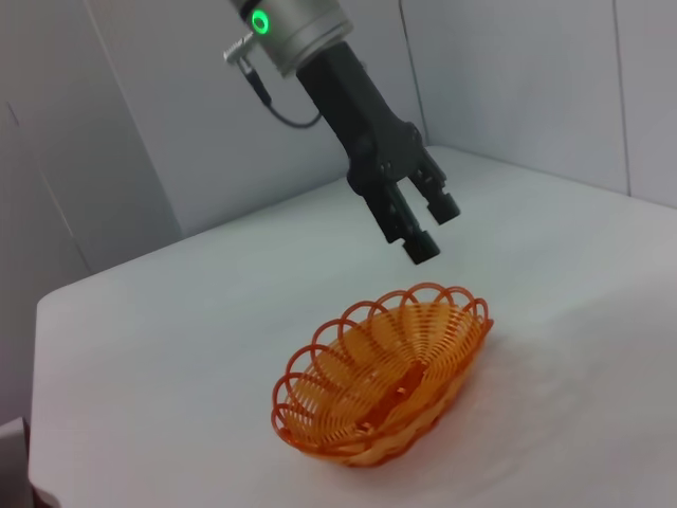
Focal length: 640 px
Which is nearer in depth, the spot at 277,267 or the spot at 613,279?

spot at 613,279

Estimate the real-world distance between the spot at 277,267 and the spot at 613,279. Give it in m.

0.355

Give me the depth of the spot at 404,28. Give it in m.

0.918

